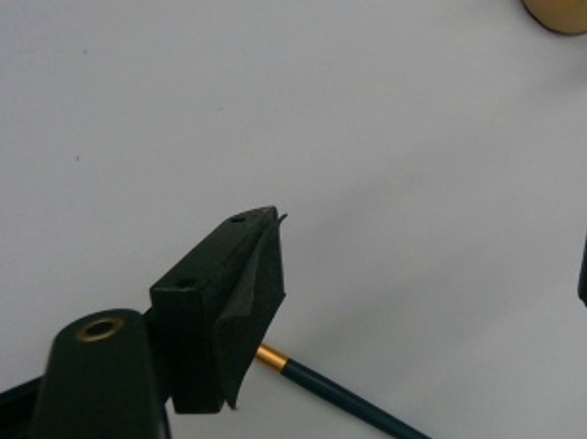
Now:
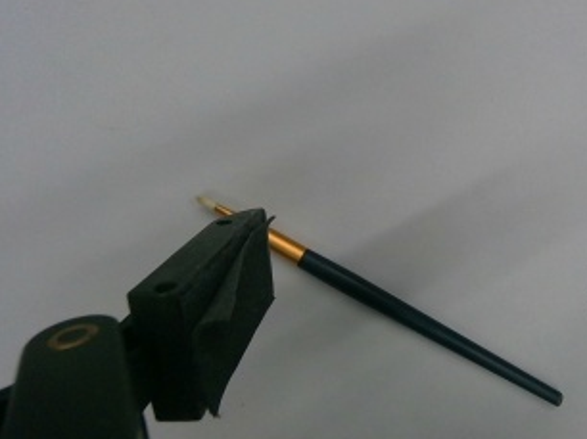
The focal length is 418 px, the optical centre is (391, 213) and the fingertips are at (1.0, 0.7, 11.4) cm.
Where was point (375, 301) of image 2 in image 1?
[349, 405]
